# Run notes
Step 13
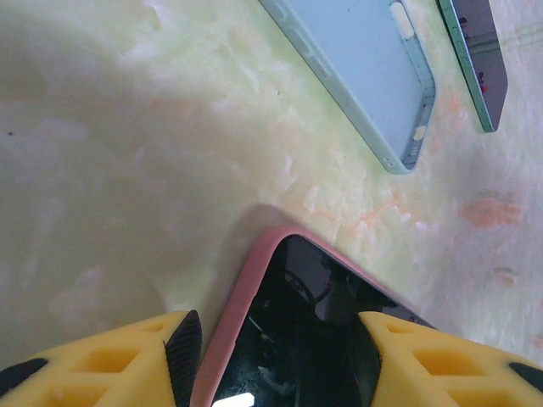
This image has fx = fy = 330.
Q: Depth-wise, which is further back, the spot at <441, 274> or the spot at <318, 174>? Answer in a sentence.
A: Of the pair the spot at <441, 274> and the spot at <318, 174>, the one farther out is the spot at <441, 274>.
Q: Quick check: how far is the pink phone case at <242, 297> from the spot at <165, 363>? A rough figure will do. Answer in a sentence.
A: As the crow flies, the pink phone case at <242, 297> to the spot at <165, 363> is 4 centimeters.
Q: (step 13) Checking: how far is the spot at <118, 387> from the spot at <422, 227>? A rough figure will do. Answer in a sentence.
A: The estimated distance from the spot at <422, 227> to the spot at <118, 387> is 20 centimeters.
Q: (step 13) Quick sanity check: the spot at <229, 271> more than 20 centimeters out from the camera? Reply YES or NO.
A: NO
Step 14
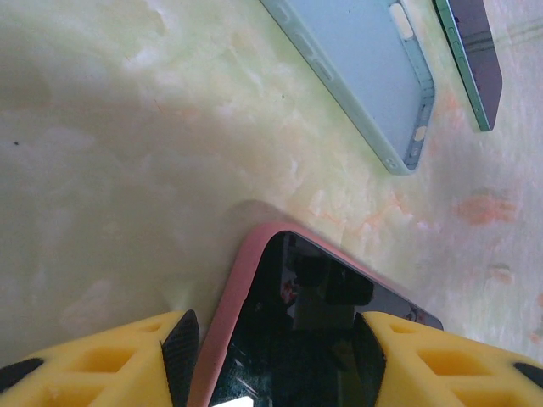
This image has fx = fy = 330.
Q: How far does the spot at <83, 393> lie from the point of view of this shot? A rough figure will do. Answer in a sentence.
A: The spot at <83, 393> appears at a camera distance of 6 centimeters.
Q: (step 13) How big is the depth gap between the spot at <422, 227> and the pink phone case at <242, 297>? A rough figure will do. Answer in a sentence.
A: The depth gap between the pink phone case at <242, 297> and the farther spot at <422, 227> is 11 centimeters.
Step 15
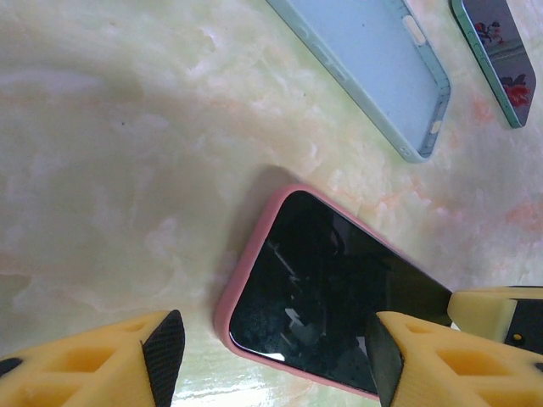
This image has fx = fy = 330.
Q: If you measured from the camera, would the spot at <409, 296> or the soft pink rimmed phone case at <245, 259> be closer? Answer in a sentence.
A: Between the spot at <409, 296> and the soft pink rimmed phone case at <245, 259>, the lens is nearest to the soft pink rimmed phone case at <245, 259>.
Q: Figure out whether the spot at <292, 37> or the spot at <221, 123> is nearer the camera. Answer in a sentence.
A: Of the spot at <221, 123> and the spot at <292, 37>, nearest the camera position is the spot at <221, 123>.
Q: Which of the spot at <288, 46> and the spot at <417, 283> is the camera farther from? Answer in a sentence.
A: Between the spot at <288, 46> and the spot at <417, 283>, the greater distance from the camera belongs to the spot at <417, 283>.
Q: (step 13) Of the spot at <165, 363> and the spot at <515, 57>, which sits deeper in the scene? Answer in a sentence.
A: Of the spot at <165, 363> and the spot at <515, 57>, the one farther from the camera is the spot at <515, 57>.
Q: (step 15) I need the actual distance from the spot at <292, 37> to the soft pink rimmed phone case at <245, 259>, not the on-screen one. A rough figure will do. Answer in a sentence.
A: The estimated distance from the soft pink rimmed phone case at <245, 259> to the spot at <292, 37> is 11 centimeters.
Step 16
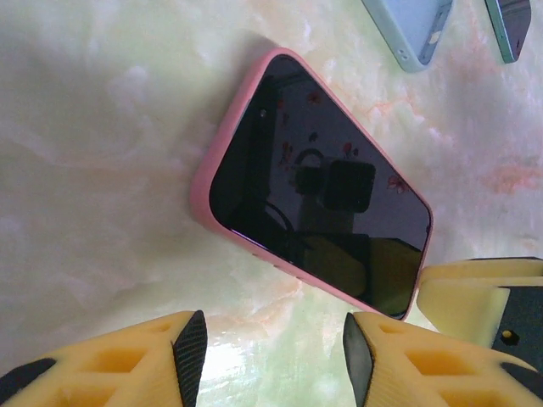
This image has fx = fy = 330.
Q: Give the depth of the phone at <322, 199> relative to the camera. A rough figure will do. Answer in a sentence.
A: Looking through the camera, the phone at <322, 199> is about 14 centimeters away.
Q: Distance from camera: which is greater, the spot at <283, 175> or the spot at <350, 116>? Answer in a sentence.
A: Between the spot at <283, 175> and the spot at <350, 116>, the more distant from the lens is the spot at <350, 116>.
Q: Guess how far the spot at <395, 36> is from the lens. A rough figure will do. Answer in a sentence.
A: Looking through the camera, the spot at <395, 36> is about 18 centimeters away.
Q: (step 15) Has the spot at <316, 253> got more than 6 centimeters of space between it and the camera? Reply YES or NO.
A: YES
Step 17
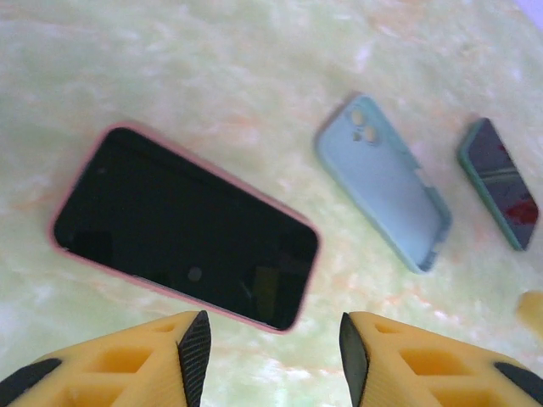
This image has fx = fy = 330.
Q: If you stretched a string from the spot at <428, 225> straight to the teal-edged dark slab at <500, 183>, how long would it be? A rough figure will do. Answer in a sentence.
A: The segment joining the spot at <428, 225> and the teal-edged dark slab at <500, 183> has a length of 13 centimeters.
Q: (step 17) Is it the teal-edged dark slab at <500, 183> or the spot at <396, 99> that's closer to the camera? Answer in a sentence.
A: The teal-edged dark slab at <500, 183> and the spot at <396, 99> differ in depth, and the closer of them is the spot at <396, 99>.
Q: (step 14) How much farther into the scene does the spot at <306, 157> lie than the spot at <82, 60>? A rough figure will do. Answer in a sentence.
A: The camera's distance to the spot at <306, 157> is greater than its distance to the spot at <82, 60> by 6 centimeters.
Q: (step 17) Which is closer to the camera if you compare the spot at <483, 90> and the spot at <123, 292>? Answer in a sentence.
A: Comparing the spot at <483, 90> and the spot at <123, 292>, the smaller distance from the camera belongs to the spot at <123, 292>.
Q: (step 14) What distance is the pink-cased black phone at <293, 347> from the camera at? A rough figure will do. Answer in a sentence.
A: The camera is separated from the pink-cased black phone at <293, 347> by 11 centimeters.
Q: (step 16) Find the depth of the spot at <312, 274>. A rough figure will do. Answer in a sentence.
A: The camera is separated from the spot at <312, 274> by 14 centimeters.
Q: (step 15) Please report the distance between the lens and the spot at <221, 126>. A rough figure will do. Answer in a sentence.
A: The camera is separated from the spot at <221, 126> by 14 centimeters.
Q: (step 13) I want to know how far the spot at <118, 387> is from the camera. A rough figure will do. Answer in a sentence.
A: The depth of the spot at <118, 387> is 5 centimeters.
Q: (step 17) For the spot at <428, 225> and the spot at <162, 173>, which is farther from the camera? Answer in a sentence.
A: Checking the spot at <428, 225> against the spot at <162, 173>, the farther from the camera turns out to be the spot at <428, 225>.
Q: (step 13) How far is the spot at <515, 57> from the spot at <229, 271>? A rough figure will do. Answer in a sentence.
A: The spot at <515, 57> and the spot at <229, 271> are 43 centimeters apart.
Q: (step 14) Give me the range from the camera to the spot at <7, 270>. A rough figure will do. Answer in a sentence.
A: The distance between the lens and the spot at <7, 270> is 7 centimeters.
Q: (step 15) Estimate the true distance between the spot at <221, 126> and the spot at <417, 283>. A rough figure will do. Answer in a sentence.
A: From the spot at <221, 126> to the spot at <417, 283> it is 14 centimeters.
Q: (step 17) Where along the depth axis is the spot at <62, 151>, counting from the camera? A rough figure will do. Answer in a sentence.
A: The z-distance from the camera to the spot at <62, 151> is 17 centimeters.
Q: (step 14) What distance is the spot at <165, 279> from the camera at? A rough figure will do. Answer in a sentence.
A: The z-distance from the camera to the spot at <165, 279> is 10 centimeters.
